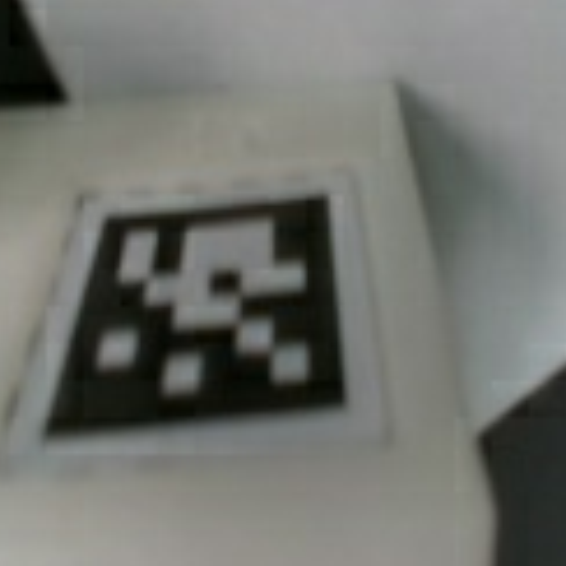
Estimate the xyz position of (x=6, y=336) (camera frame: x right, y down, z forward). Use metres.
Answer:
(-0.025, 0.003, 0.067)

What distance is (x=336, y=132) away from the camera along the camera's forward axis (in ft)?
0.285

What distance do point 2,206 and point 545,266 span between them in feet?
0.207

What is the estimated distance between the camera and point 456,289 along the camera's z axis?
8.9 centimetres

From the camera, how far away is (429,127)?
0.275 feet

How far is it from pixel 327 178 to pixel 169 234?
0.058 feet

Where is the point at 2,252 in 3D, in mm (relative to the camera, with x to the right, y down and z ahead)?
(-28, -2, 76)

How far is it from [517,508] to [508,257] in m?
0.023

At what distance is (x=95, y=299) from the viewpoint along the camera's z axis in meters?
0.069

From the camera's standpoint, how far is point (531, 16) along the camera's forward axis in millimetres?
81

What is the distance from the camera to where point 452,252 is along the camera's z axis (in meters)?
0.088

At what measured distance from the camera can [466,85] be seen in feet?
0.271

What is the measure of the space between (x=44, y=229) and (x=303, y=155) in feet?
0.094

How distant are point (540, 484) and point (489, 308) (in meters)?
0.019

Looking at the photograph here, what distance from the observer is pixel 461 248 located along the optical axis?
0.088 metres

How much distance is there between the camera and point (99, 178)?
84mm

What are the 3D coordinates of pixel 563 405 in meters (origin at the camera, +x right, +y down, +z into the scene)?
(0.037, 0.009, 0.095)
